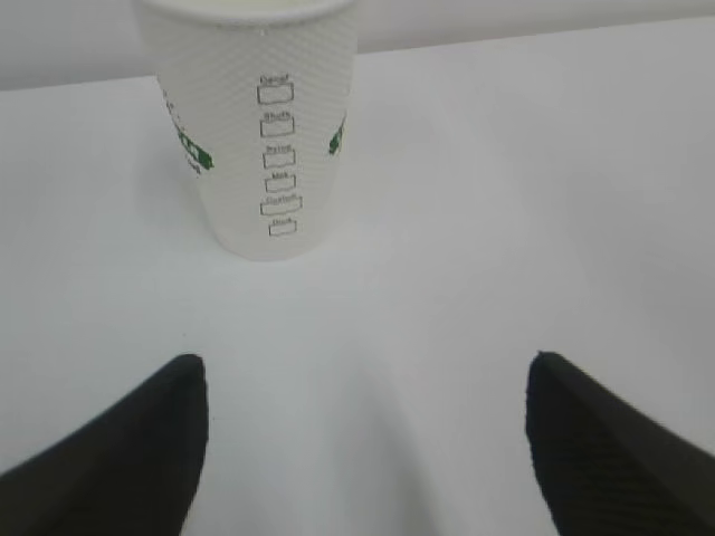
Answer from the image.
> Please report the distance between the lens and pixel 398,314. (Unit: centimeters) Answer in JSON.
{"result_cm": 23}
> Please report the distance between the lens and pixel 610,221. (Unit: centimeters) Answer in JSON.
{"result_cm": 28}
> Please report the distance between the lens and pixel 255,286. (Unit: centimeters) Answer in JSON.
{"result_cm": 24}
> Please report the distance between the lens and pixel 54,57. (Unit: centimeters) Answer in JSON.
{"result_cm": 36}
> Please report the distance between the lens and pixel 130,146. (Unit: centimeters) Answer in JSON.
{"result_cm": 31}
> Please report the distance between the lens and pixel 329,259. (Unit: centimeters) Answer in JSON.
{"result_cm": 26}
